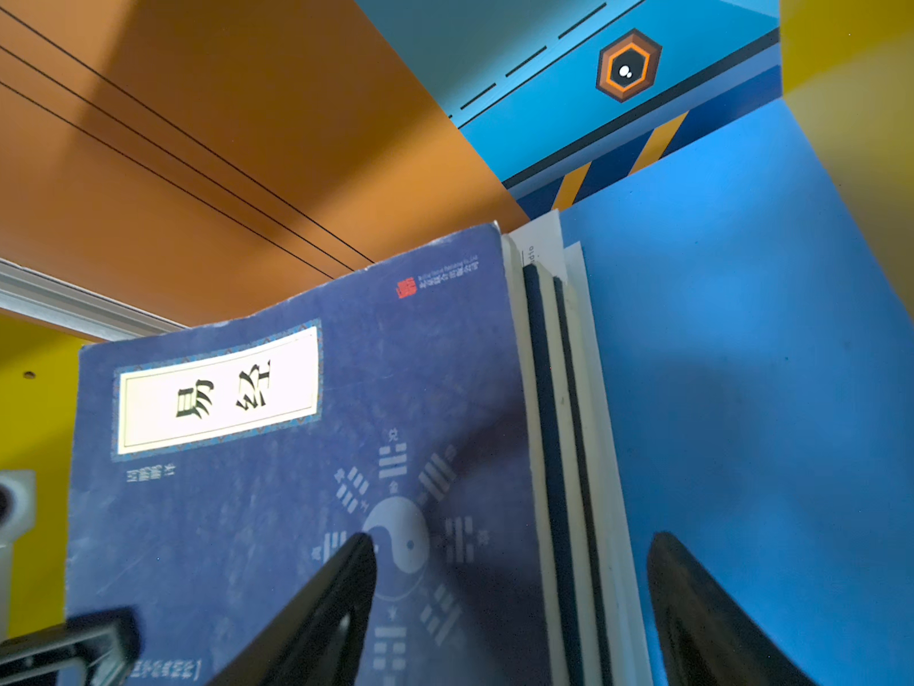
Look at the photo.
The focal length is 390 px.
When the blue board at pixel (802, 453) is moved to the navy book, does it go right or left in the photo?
left
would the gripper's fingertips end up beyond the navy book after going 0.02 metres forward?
no
